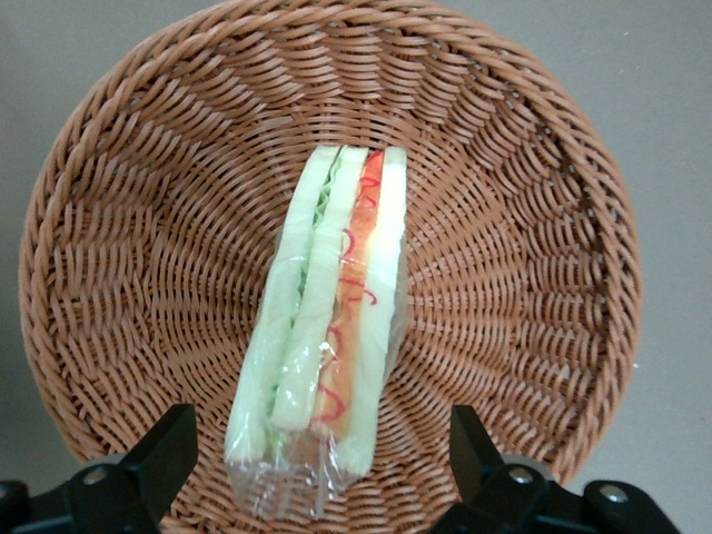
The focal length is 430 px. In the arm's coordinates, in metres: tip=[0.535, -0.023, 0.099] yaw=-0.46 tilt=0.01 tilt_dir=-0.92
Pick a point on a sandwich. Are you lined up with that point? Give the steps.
Sandwich: pixel (328, 328)
Spot straight below the gripper: (327, 410)
Error right in the image ≈ 0.001 m
Error up in the image ≈ 0.035 m
Image right, in the arm's axes = (cos(yaw), sin(yaw)) = (cos(-0.46), sin(-0.46)) = (0.896, -0.444)
Image up, in the arm's axes = (-sin(yaw), cos(yaw)) = (0.444, 0.896)
Move = error right * image right + error up * image up = 0.001 * (0.896, -0.444) + 0.035 * (0.444, 0.896) = (0.016, 0.031) m
Target = tip + move = (0.535, -0.023) + (0.016, 0.031) = (0.551, 0.008) m
Length of the move = sqrt(0.016^2 + 0.031^2) = 0.035 m
Lined up (within 0.02 m)? 0.035 >= 0.02, so no
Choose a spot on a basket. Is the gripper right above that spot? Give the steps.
Basket: pixel (534, 290)
Spot straight below the gripper: (327, 410)
Error right in the image ≈ 0.113 m
Error up in the image ≈ 0.027 m
Image right, in the arm's axes = (cos(yaw), sin(yaw)) = (cos(-0.46), sin(-0.46)) = (0.896, -0.444)
Image up, in the arm's axes = (-sin(yaw), cos(yaw)) = (0.444, 0.896)
Move = error right * image right + error up * image up = 0.113 * (0.896, -0.444) + 0.027 * (0.444, 0.896) = (0.113, -0.026) m
Target = tip + move = (0.535, -0.023) + (0.113, -0.026) = (0.648, -0.049) m
Length of the move = sqrt(0.113^2 + (-0.026)^2) = 0.116 m
Lined up (within 0.02 m)? 0.116 >= 0.02, so no
